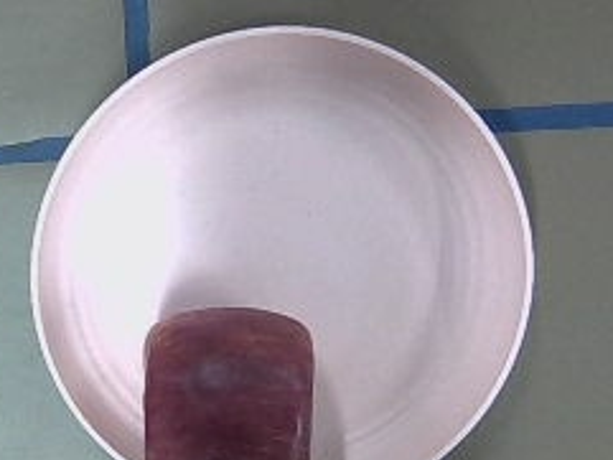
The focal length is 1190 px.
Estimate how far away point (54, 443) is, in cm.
51.2
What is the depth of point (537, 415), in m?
0.505
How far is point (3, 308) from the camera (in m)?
0.499
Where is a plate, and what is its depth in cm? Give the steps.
Position in the image: (296, 174)
Edge pixels: (109, 99), (454, 444)
Apparent size = sqrt((454 - 109)^2 + (444 - 99)^2) = 488 px
Real size ≈ 19.6 cm
Distance = focal length * real size / apparent size = 1190 * 19.6 / 488 = 47.8 cm
